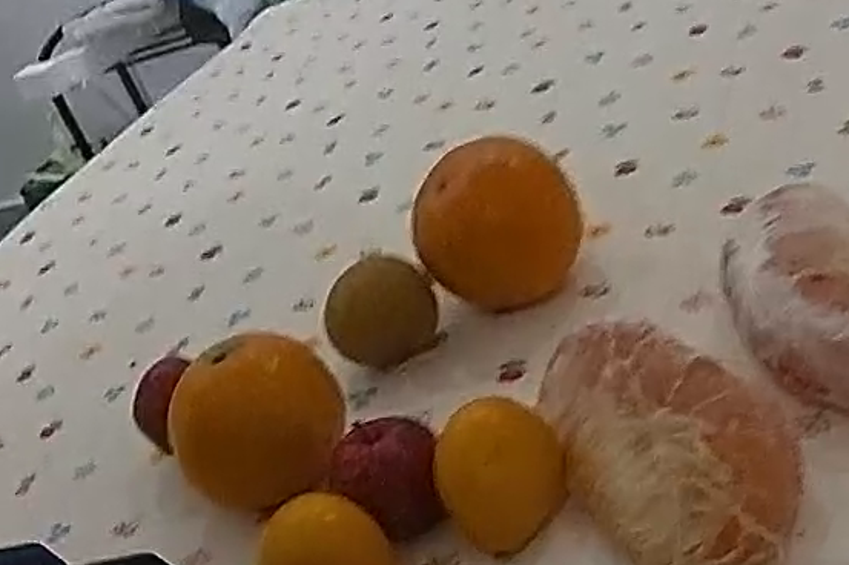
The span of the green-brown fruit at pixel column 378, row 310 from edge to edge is 2.7 centimetres.
